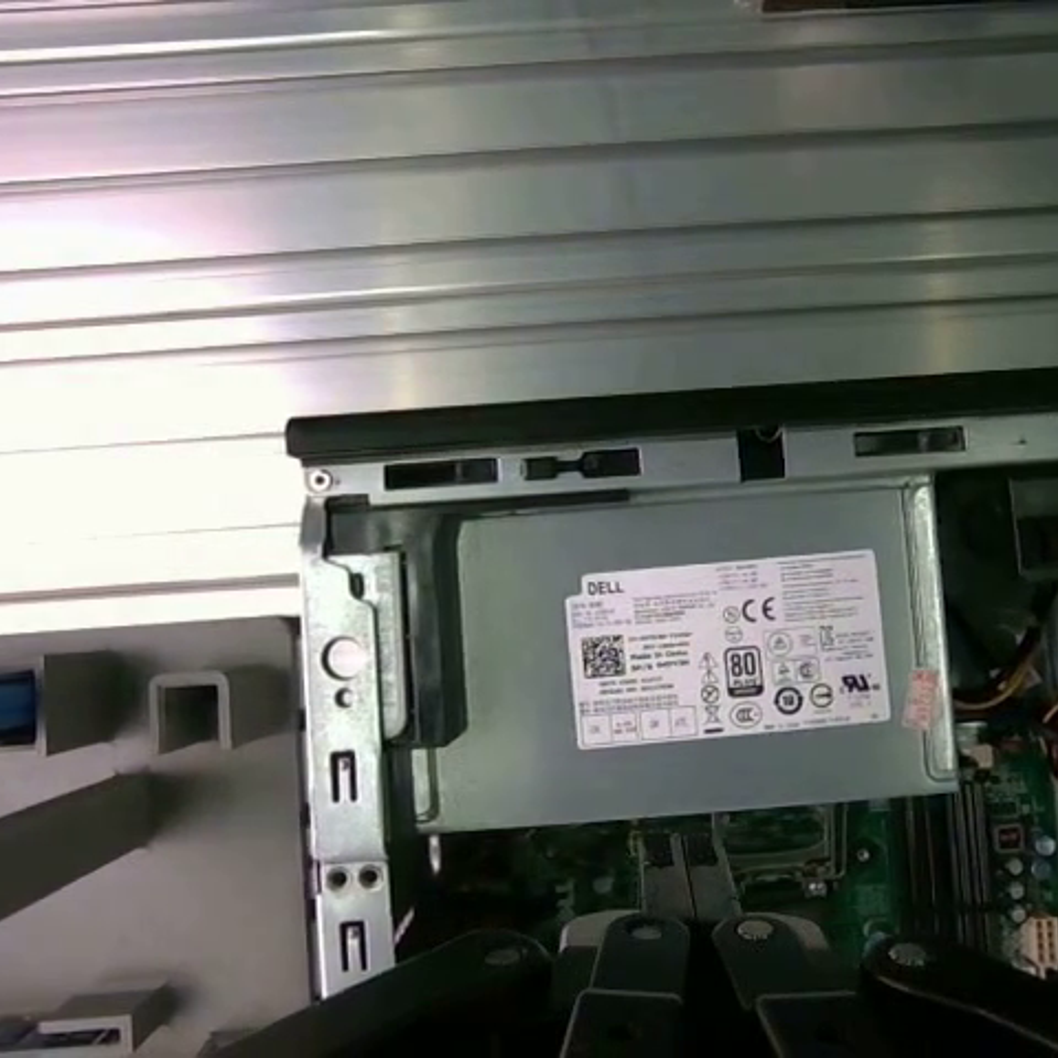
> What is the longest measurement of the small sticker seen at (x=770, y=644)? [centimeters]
8 cm
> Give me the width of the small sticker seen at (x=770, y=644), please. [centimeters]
4 cm
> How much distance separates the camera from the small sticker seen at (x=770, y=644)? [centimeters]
21 cm
